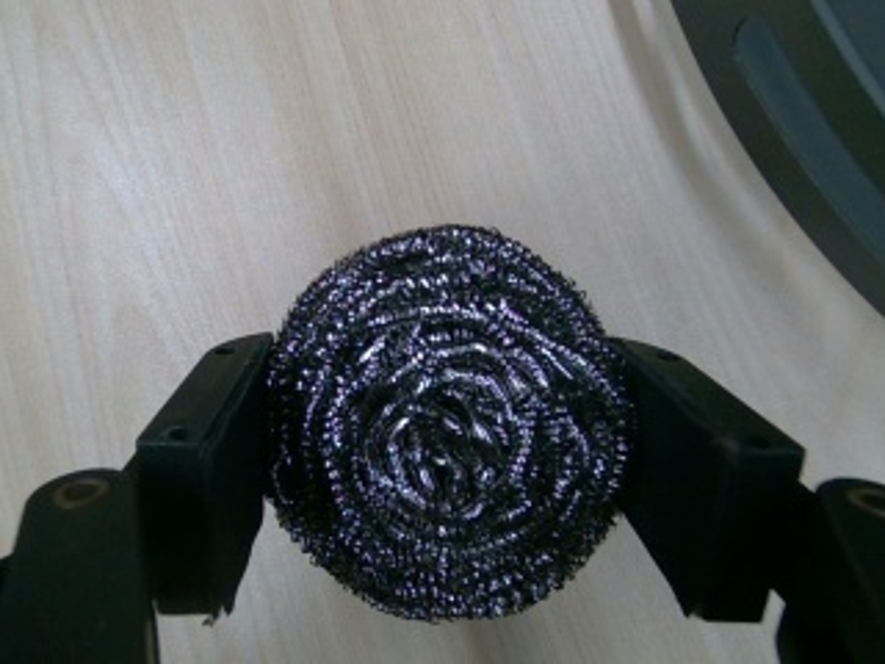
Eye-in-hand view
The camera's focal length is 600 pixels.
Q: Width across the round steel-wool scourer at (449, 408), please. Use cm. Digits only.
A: 5
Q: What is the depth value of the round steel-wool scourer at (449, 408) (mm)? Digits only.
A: 76
